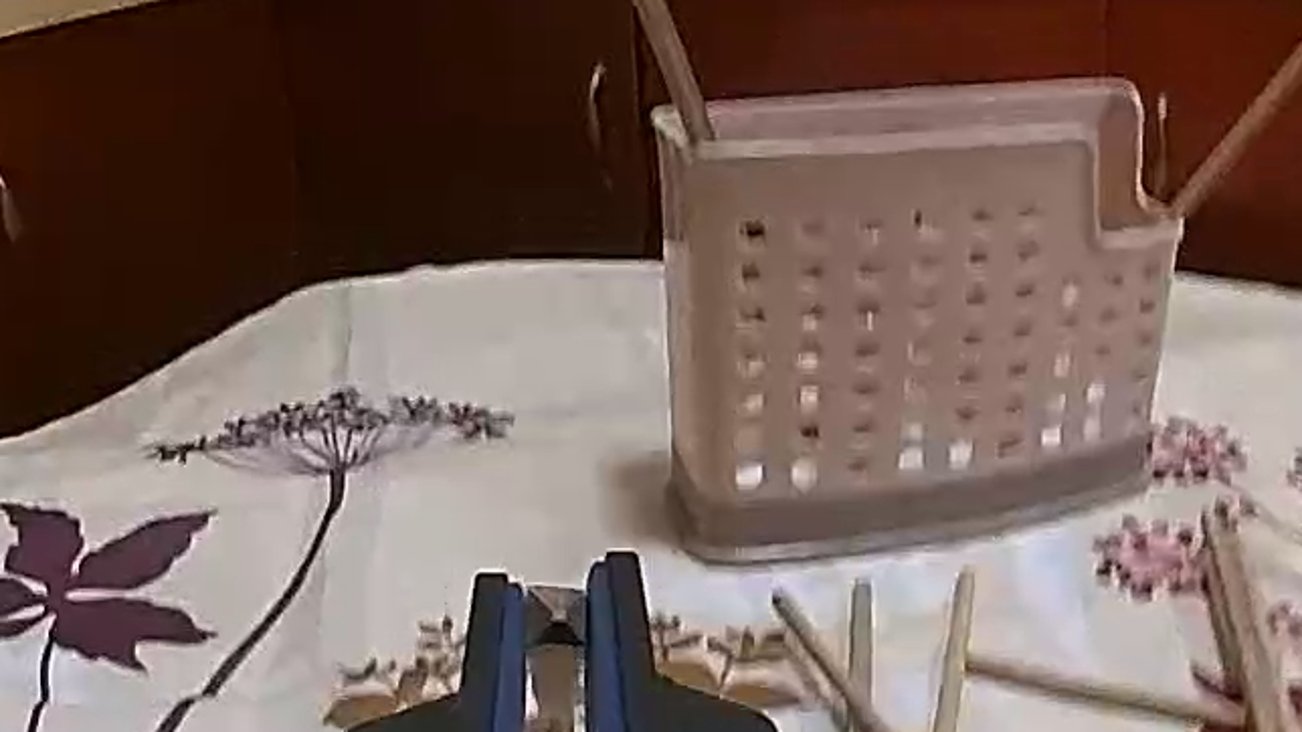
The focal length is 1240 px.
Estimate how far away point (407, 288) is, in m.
0.755
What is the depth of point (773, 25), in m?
0.901
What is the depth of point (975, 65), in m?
0.839
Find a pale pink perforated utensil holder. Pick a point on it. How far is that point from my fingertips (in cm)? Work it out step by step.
Where the fingertips would meet: pixel (546, 621), depth ≈ 13.1 cm
Pale pink perforated utensil holder: pixel (918, 294), depth ≈ 39.0 cm
Forward = object depth - fingertip depth = 39.0 - 13.1 = 25.9 cm
Right of the fingertips ≈ 12.0 cm
Down from the fingertips ≈ -3.6 cm
Total distance = √(forward² + right² + down²) = √(25.9² + 12.0² + (-3.6)²) = 28.8 cm
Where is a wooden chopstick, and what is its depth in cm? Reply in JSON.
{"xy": [1199, 712], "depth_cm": 31.4}
